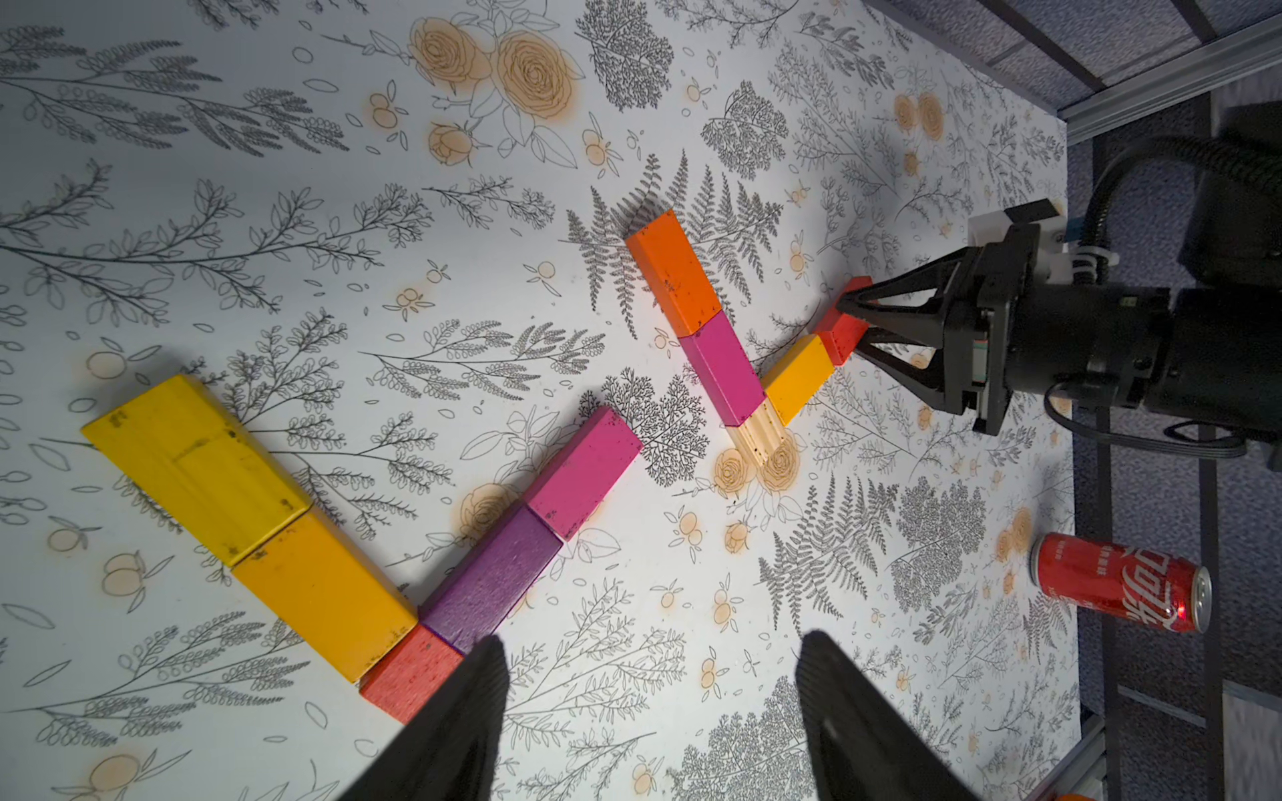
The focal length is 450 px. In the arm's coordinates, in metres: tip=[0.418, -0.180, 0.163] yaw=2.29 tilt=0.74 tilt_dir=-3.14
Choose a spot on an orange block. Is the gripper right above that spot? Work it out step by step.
Orange block: pixel (661, 248)
Spot straight below the gripper: (504, 535)
Error right in the image ≈ 0.080 m
Error up in the image ≈ 0.136 m
Image right, in the arm's axes = (cos(yaw), sin(yaw)) = (cos(2.29), sin(2.29)) = (-0.659, 0.752)
Image up, in the arm's axes = (-sin(yaw), cos(yaw)) = (-0.752, -0.659)
Move = error right × image right + error up × image up = 0.080 × (-0.659, 0.752) + 0.136 × (-0.752, -0.659) = (-0.155, -0.029) m
Target = tip + move = (0.418, -0.180) + (-0.155, -0.029) = (0.263, -0.209) m
Length of the move = √((-0.155)² + (-0.029)²) = 0.158 m
Lined up (within 0.02 m)? 0.158 ≥ 0.02, so no
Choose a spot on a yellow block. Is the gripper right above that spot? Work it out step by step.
Yellow block: pixel (171, 438)
Spot straight below the gripper: (504, 535)
Error right in the image ≈ -0.110 m
Error up in the image ≈ 0.043 m
Image right, in the arm's axes = (cos(yaw), sin(yaw)) = (cos(2.29), sin(2.29)) = (-0.659, 0.752)
Image up, in the arm's axes = (-sin(yaw), cos(yaw)) = (-0.752, -0.659)
Move = error right × image right + error up × image up = -0.110 × (-0.659, 0.752) + 0.043 × (-0.752, -0.659) = (0.040, -0.111) m
Target = tip + move = (0.418, -0.180) + (0.040, -0.111) = (0.458, -0.291) m
Length of the move = √(0.040² + (-0.111)²) = 0.118 m
Lined up (within 0.02 m)? 0.118 ≥ 0.02, so no
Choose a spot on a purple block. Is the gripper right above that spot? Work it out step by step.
Purple block: pixel (469, 605)
Spot straight below the gripper: (504, 535)
Error right in the image ≈ -0.014 m
Error up in the image ≈ -0.026 m
Image right, in the arm's axes = (cos(yaw), sin(yaw)) = (cos(2.29), sin(2.29)) = (-0.659, 0.752)
Image up, in the arm's axes = (-sin(yaw), cos(yaw)) = (-0.752, -0.659)
Move = error right × image right + error up × image up = -0.014 × (-0.659, 0.752) + (-0.026) × (-0.752, -0.659) = (0.029, 0.007) m
Target = tip + move = (0.418, -0.180) + (0.029, 0.007) = (0.447, -0.173) m
Length of the move = √(0.029² + 0.007²) = 0.030 m
Lined up (within 0.02 m)? 0.030 ≥ 0.02, so no
